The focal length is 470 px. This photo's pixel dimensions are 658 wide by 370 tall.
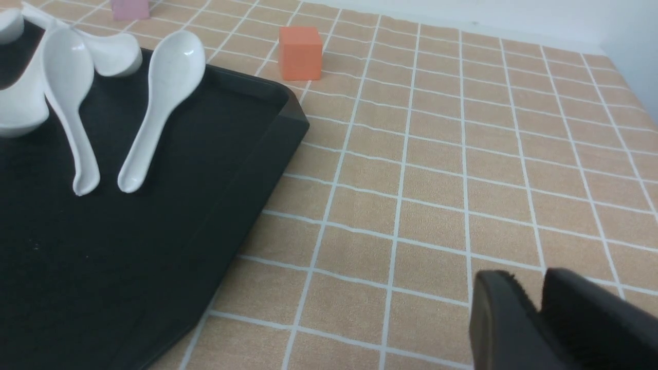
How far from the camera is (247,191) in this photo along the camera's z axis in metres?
0.285

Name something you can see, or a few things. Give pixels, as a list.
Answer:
- tray (247, 154)

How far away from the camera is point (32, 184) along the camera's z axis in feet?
0.981

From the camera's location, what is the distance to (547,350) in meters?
0.078

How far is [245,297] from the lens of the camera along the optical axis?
25.9 centimetres

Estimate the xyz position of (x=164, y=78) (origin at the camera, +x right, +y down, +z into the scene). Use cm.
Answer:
(-14.0, -9.3, 37.6)

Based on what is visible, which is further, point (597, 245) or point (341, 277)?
point (597, 245)

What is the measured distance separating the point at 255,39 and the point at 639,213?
0.387 meters

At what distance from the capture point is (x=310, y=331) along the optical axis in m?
0.249

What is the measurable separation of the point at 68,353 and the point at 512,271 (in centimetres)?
25.2

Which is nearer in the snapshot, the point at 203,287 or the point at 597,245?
the point at 203,287

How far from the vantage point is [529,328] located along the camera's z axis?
0.083 meters

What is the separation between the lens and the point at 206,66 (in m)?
0.406

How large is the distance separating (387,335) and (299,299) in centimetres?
5.3

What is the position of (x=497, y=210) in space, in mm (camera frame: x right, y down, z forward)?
(115, 12, 339)

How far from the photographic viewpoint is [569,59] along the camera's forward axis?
0.552m

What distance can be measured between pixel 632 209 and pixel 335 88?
0.871 ft

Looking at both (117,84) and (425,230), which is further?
(117,84)
